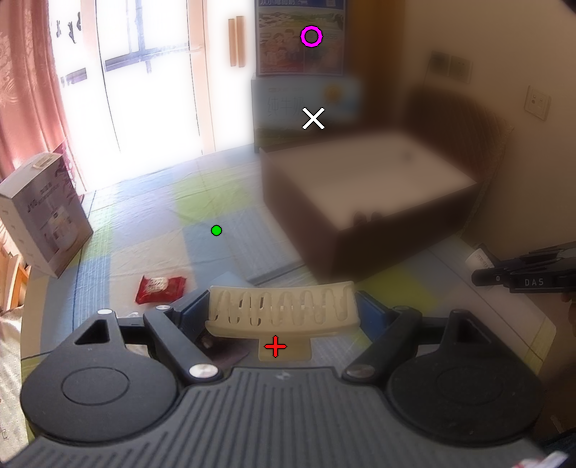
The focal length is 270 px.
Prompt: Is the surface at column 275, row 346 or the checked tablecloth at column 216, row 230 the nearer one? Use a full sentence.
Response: Of the surface at column 275, row 346 and the checked tablecloth at column 216, row 230, the camera is closer to the surface at column 275, row 346.

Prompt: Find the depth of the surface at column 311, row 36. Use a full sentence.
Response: From where the picture was taken, the surface at column 311, row 36 is about 53.6 centimeters away.

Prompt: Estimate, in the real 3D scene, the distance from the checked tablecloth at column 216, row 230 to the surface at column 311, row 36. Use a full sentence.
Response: The vector from the checked tablecloth at column 216, row 230 to the surface at column 311, row 36 has a length of 51.8 centimeters.

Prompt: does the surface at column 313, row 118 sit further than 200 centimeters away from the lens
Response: No

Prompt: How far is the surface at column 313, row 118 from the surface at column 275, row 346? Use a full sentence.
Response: Measured point to point, the surface at column 313, row 118 and the surface at column 275, row 346 are 62.9 centimeters apart.

